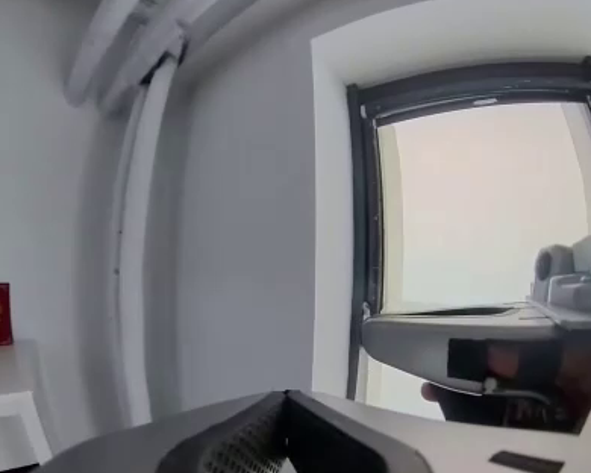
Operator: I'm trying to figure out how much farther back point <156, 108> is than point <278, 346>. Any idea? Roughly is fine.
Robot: Compared with point <278, 346>, point <156, 108> is farther from the lens by 27 cm.
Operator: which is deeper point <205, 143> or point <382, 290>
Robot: Comparing how far point <205, 143> and point <382, 290> are from the camera, the farther is point <205, 143>.
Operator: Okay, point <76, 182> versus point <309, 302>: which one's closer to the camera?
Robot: In this photo, of point <76, 182> and point <309, 302>, the one closer to the camera is point <309, 302>.
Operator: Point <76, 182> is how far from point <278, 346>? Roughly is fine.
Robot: A straight line from point <278, 346> to point <76, 182> would be 127 cm long.
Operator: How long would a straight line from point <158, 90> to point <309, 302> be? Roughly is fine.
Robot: The 3D distance between point <158, 90> and point <309, 302> comes to 104 cm.
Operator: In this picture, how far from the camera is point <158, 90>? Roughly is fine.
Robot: From where the picture was taken, point <158, 90> is about 82 cm away.
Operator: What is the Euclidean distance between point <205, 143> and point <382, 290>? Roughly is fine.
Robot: The estimated distance from point <382, 290> to point <205, 143> is 87 cm.
